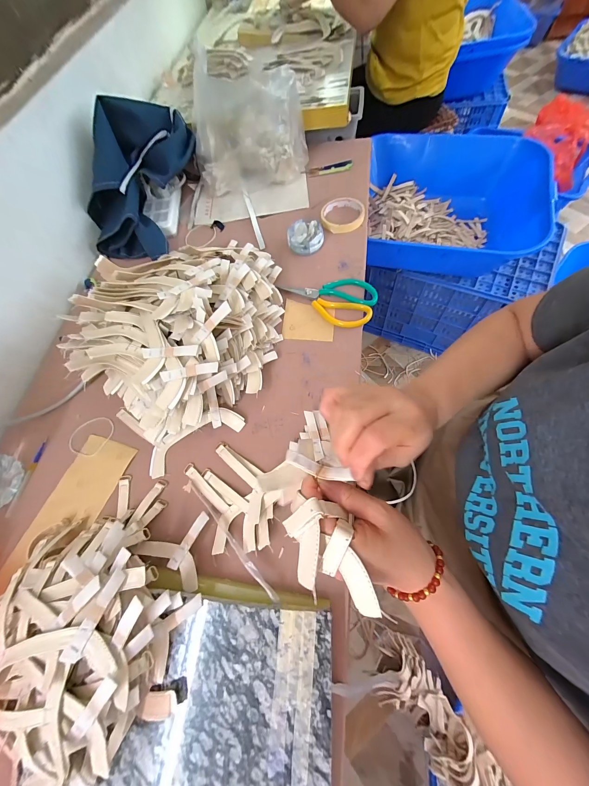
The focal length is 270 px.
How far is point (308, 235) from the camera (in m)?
0.531
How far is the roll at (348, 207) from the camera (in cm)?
57.7
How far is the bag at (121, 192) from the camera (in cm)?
58.0
